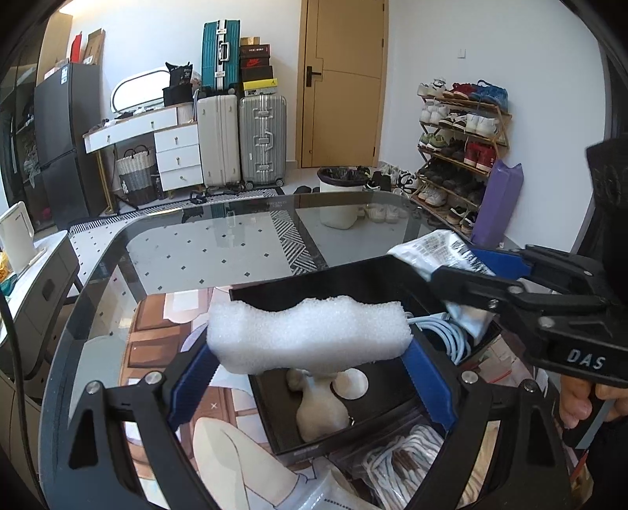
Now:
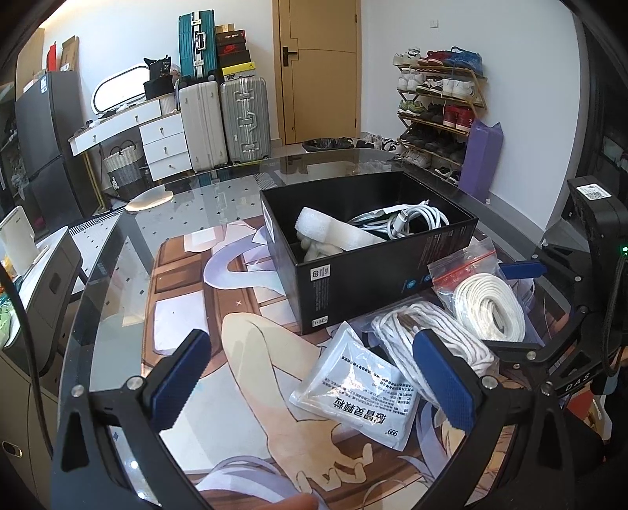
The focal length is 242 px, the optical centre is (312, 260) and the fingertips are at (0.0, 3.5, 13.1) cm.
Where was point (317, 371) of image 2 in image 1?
[295, 504]
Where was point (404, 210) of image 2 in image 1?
[418, 323]
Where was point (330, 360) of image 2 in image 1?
[310, 501]
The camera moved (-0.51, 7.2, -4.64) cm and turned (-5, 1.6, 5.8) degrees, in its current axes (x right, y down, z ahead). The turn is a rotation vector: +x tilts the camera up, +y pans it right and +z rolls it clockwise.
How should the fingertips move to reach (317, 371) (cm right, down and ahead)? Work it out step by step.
In image 1: (295, 504)
Lens distortion: too large to triangulate
Estimated depth ~ 15.4 cm
Right of the camera ~ 0.3 cm
Down from the camera ~ 7.6 cm
Offset = (right, down, depth) - fingertips = (0.3, 7.6, 15.4) - (0.0, 3.5, 13.1) = (0.3, 4.1, 2.3) cm
Is that point where the fingertips would close? no
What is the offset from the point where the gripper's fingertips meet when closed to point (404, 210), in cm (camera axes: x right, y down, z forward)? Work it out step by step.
In image 1: (418, 323)
Lens distortion: too large to triangulate
Estimated depth ~ 20.4 cm
Right of the camera ~ 8.3 cm
Down from the camera ~ -4.6 cm
Offset = (right, down, depth) - fingertips = (8.3, -4.6, 20.4) - (0.0, 3.5, 13.1) = (8.3, -8.1, 7.3) cm
Is that point where the fingertips would close? no
